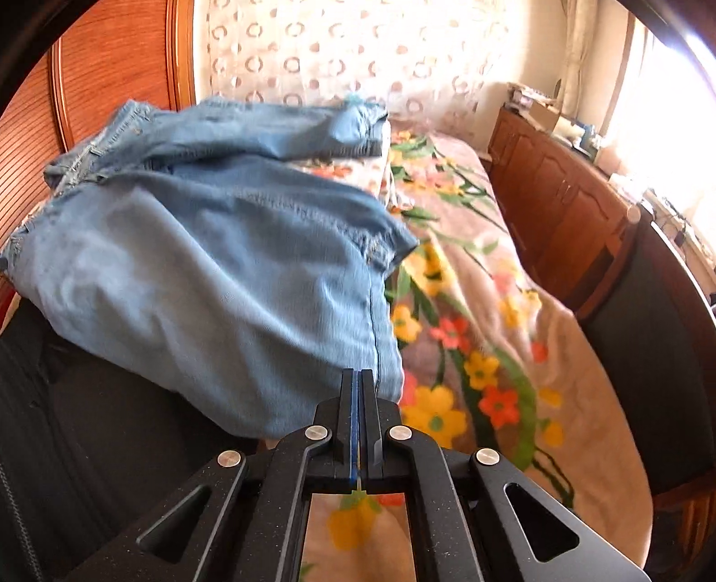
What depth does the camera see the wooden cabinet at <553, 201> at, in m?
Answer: 1.123 m
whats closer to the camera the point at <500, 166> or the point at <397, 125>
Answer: the point at <397, 125>
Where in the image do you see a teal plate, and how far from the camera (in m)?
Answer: I can't spot any teal plate.
